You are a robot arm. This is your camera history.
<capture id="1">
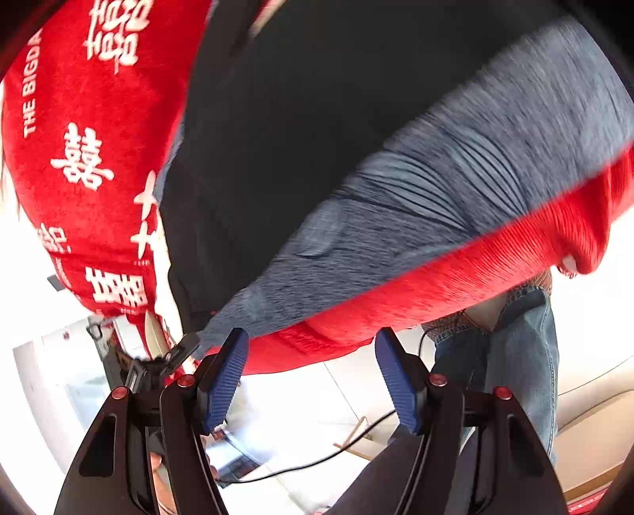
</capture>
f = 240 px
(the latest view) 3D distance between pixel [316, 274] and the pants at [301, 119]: 9.0 cm.
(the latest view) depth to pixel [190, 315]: 32.7 cm.
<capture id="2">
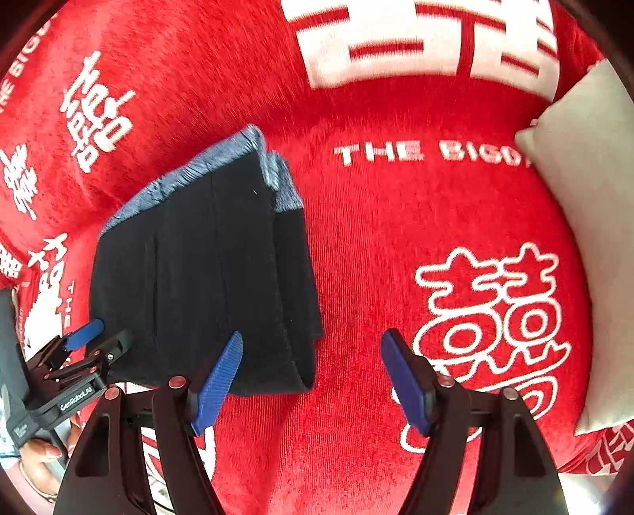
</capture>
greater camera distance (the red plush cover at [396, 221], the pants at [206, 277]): The red plush cover.
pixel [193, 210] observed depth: 17.8 cm.
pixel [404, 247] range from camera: 19.4 cm.
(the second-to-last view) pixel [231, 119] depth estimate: 14.3 cm.
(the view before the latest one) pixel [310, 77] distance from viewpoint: 8.9 cm.
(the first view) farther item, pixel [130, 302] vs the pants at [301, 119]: Pixel [130, 302].
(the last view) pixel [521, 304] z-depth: 15.3 cm.
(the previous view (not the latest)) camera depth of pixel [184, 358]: 21.1 cm.
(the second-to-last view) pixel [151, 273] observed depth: 94.8 cm.
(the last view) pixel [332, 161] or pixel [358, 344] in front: Pixel [358, 344].
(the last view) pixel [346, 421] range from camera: 16.5 cm.
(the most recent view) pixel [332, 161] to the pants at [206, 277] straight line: 16.9 cm.
